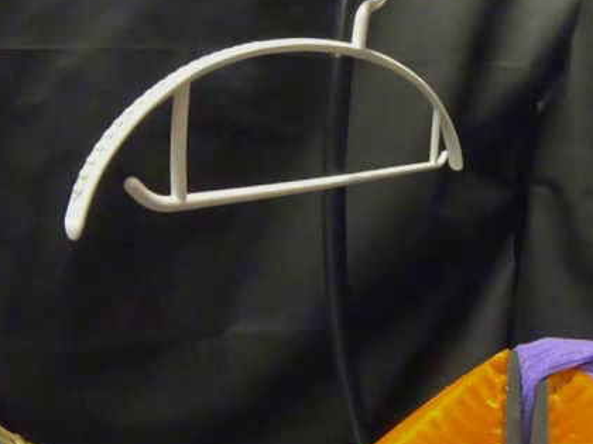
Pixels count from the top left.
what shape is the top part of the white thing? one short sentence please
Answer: it's a wide curved arch.
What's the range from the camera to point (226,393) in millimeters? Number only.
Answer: 574
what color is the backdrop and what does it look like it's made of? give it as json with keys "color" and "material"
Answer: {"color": "black", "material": "fabric"}
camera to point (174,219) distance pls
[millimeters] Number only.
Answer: 509
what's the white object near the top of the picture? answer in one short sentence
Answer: it's a clothes hanger.
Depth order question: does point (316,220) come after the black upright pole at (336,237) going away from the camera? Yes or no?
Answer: yes
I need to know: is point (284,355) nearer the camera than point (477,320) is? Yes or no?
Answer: yes
